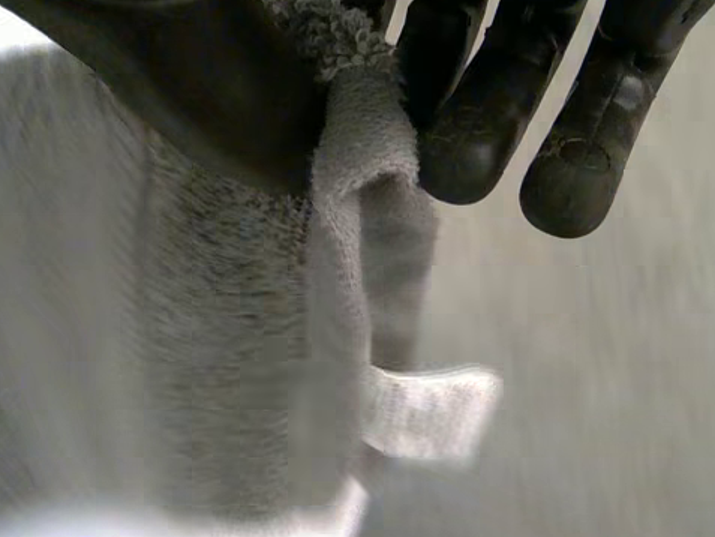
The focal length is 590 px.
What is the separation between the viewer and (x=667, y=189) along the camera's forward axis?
539 mm

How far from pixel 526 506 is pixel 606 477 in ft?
0.34

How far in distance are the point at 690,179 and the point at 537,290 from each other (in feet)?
0.59

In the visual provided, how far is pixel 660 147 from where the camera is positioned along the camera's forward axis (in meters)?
0.53

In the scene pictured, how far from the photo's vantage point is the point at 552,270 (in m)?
0.60

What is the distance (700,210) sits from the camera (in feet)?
1.77

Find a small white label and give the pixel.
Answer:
(429,410)

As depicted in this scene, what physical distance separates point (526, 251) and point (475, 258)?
0.175 ft

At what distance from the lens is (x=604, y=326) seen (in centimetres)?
61.1

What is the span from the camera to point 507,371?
664 millimetres

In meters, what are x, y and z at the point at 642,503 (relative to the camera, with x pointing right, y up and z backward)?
(0.326, -0.268, -0.675)

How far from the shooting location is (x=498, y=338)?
0.65m

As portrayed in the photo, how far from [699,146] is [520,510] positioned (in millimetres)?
470

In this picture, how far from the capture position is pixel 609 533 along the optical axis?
0.70 metres

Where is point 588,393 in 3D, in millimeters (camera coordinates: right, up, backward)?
(254, -137, -647)
